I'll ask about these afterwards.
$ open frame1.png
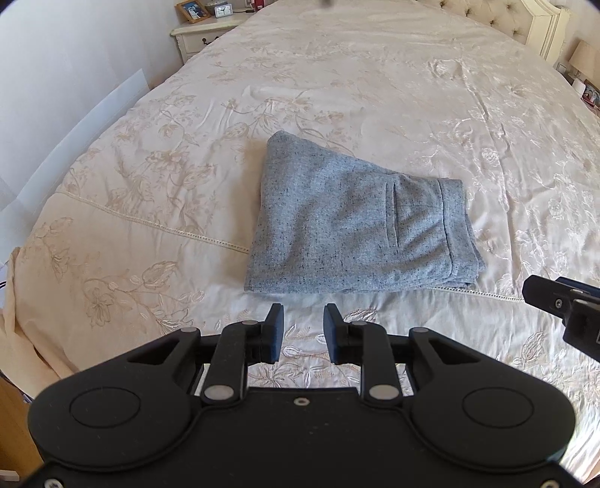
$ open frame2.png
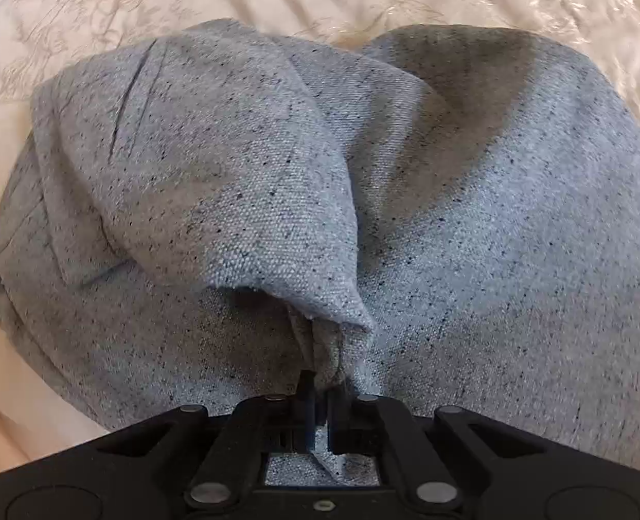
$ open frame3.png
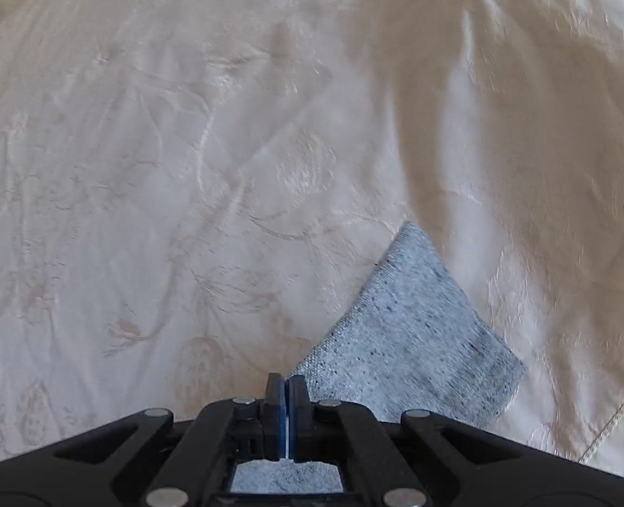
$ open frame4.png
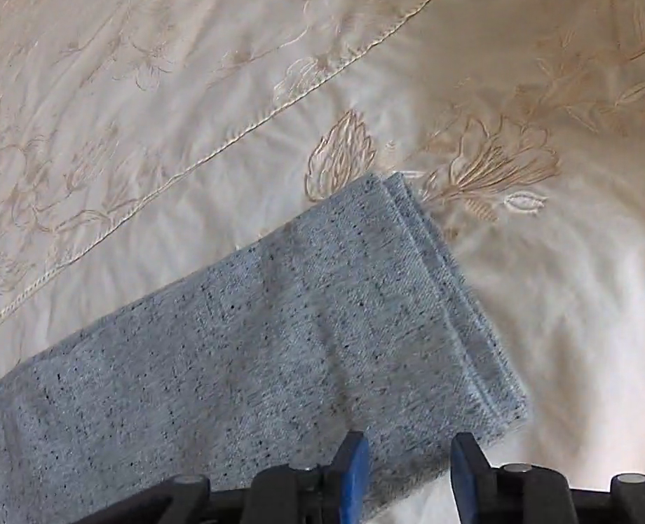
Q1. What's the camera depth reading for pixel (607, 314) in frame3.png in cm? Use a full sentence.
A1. The camera's distance to pixel (607, 314) in frame3.png comes out to 22.3 centimetres.

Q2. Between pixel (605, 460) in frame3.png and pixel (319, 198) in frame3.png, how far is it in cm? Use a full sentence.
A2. The actual distance between pixel (319, 198) in frame3.png and pixel (605, 460) in frame3.png is close to 29.9 centimetres.

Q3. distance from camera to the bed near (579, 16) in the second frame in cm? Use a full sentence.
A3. By my estimate, the bed near (579, 16) in the second frame is 19.0 centimetres from the camera.

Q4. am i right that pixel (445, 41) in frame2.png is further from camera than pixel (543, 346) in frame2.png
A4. yes

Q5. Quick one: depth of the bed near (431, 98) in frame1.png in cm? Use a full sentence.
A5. The depth at the bed near (431, 98) in frame1.png is 56.7 centimetres.

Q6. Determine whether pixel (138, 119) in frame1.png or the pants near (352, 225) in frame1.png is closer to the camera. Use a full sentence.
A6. Comparing pixel (138, 119) in frame1.png and the pants near (352, 225) in frame1.png, the smaller distance from the camera belongs to the pants near (352, 225) in frame1.png.

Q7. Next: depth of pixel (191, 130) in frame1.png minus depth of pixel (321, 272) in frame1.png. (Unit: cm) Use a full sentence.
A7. The offset in depth of pixel (191, 130) in frame1.png relative to pixel (321, 272) in frame1.png is 19.4 centimetres.

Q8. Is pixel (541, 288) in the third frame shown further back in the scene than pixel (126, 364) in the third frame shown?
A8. no

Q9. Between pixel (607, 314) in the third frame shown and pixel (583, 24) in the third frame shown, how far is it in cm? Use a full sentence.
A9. From pixel (583, 24) in the third frame shown to pixel (607, 314) in the third frame shown it is 22.1 centimetres.

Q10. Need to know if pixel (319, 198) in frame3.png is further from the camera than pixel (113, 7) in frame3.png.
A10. no

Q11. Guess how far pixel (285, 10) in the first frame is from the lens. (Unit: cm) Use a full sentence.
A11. Pixel (285, 10) in the first frame sits 104.5 centimetres from the camera.

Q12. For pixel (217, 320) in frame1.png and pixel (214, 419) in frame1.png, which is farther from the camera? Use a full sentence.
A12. For pixel (217, 320) in frame1.png versus pixel (214, 419) in frame1.png, the deeper object is pixel (217, 320) in frame1.png.

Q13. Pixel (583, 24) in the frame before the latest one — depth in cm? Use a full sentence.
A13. The camera sees pixel (583, 24) in the frame before the latest one at a depth of 22.2 centimetres.

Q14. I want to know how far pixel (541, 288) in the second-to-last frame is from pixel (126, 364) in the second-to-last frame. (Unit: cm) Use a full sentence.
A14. The distance of pixel (541, 288) in the second-to-last frame from pixel (126, 364) in the second-to-last frame is about 33.6 centimetres.

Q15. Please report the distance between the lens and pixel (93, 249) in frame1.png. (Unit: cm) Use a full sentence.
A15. Pixel (93, 249) in frame1.png is at a depth of 36.4 centimetres.

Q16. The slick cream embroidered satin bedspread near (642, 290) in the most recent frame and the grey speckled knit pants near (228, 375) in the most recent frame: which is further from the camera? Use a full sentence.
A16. Ranking the slick cream embroidered satin bedspread near (642, 290) in the most recent frame and the grey speckled knit pants near (228, 375) in the most recent frame by depth, the farther comes out as the grey speckled knit pants.

